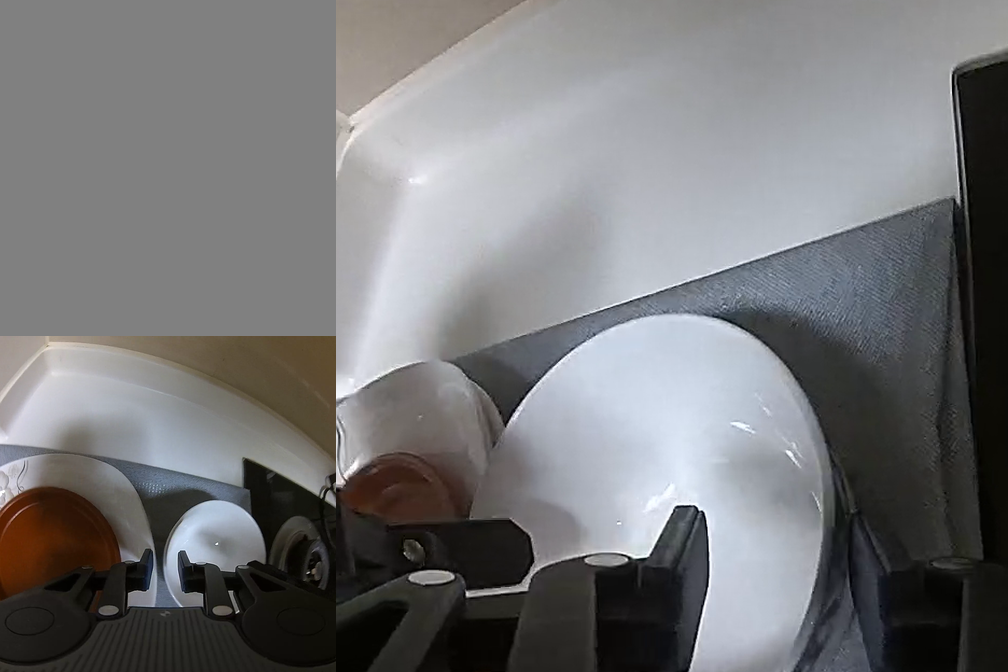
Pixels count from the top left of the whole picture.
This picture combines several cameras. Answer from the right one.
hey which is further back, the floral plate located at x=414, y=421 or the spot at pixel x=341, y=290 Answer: spot at pixel x=341, y=290
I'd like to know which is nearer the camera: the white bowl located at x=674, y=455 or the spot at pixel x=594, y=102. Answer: white bowl located at x=674, y=455
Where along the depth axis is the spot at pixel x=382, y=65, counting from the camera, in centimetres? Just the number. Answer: 42.8
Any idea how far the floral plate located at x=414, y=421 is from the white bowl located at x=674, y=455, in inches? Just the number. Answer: 6.5
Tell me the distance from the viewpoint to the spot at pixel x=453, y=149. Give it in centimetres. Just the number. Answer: 46.5
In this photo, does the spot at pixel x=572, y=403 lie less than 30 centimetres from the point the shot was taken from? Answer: yes
